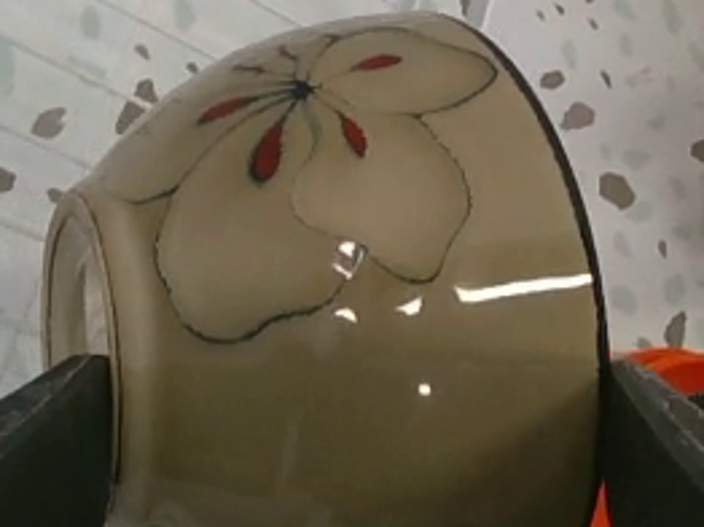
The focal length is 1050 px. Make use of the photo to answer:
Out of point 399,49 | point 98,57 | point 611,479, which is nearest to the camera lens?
point 611,479

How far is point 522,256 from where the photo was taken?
5.39 inches

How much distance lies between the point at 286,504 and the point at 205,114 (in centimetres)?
5.6

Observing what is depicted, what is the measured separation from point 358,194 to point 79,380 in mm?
42

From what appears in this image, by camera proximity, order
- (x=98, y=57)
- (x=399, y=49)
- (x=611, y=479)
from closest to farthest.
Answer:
1. (x=611, y=479)
2. (x=399, y=49)
3. (x=98, y=57)

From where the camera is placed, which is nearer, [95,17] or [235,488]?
[235,488]

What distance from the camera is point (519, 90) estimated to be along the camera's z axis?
0.496 feet

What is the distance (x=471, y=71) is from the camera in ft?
0.498

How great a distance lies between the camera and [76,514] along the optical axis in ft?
0.417

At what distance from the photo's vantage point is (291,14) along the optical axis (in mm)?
411

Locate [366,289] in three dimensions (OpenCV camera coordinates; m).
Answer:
(0.002, 0.003, 0.133)

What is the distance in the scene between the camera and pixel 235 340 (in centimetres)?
13.4

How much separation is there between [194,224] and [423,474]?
0.144 feet

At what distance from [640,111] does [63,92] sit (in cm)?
26.4

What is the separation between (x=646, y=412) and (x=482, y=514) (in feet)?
0.097

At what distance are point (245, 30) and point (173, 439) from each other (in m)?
0.288

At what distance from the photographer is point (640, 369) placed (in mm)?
134

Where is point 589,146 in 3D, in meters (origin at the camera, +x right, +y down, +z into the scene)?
(0.108, -0.053, 0.469)

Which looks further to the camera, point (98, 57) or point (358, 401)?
point (98, 57)

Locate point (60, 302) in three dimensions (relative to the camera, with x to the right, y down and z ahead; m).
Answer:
(-0.044, 0.006, 0.163)

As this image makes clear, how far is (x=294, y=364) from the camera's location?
0.435 feet

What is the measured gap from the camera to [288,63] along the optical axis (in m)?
0.155
